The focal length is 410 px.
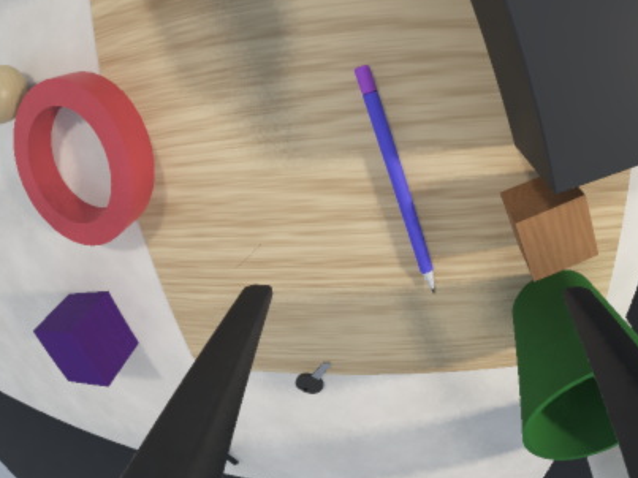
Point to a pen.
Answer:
(394,170)

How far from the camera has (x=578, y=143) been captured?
0.123 m

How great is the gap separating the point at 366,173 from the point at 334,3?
0.288ft

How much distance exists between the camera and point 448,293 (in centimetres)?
24.0

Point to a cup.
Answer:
(559, 369)

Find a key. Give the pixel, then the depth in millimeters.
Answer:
[312,380], 297 millimeters

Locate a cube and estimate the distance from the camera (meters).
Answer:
(550, 227), 0.170 meters

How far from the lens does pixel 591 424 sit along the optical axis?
0.596ft

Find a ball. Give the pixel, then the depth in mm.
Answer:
[0, 94], 199 mm

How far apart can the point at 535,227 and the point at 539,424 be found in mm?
111

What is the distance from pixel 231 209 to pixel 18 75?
0.578 ft

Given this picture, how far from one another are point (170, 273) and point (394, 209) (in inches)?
6.28

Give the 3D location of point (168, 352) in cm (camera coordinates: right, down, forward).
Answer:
(-12.5, 9.5, 32.1)

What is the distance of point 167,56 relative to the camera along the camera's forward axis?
20.1 cm

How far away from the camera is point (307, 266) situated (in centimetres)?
24.9

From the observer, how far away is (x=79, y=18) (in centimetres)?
19.9

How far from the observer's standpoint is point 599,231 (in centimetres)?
20.2

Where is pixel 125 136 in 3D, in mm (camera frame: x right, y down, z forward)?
(-108, -53, 207)

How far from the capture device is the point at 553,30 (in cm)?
10.6
